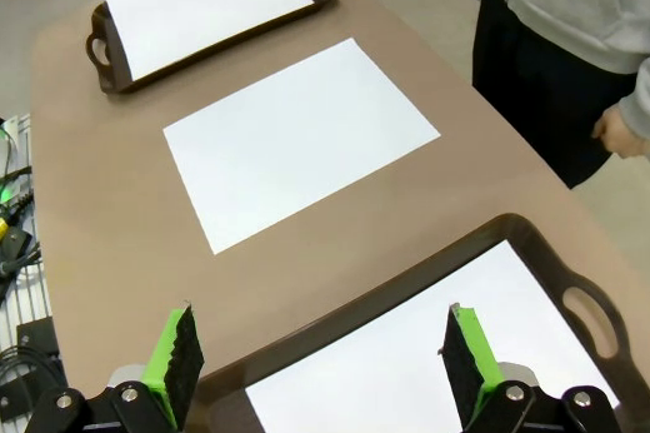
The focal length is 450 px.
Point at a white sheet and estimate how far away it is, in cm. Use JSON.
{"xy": [308, 130], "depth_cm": 54.7}
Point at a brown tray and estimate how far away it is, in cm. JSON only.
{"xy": [115, 80], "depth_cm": 64.5}
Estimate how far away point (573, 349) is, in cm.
36.5
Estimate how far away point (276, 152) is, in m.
0.536
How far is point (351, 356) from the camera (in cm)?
39.7
